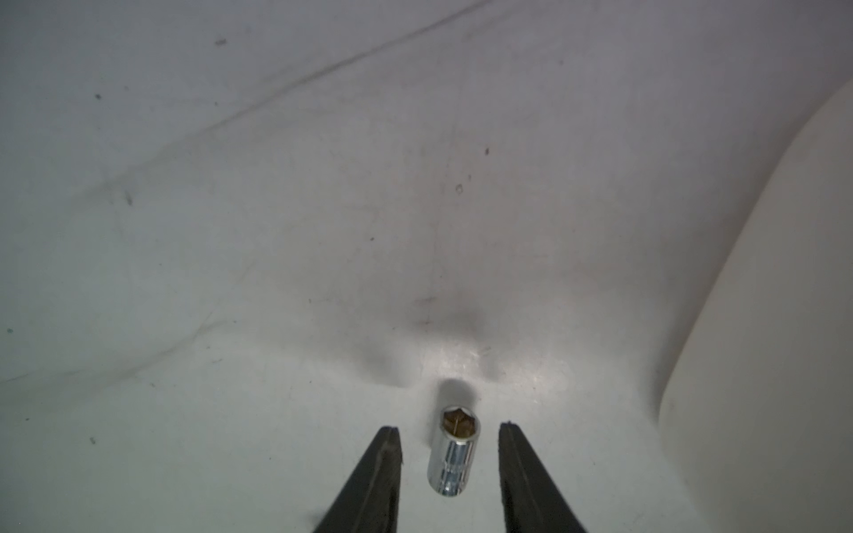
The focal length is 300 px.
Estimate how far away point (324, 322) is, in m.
0.101
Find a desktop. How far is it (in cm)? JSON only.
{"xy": [230, 277], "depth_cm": 9.5}
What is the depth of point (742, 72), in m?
0.076
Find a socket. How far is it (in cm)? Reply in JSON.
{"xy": [452, 461], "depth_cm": 10.6}
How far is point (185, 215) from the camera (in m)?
0.089
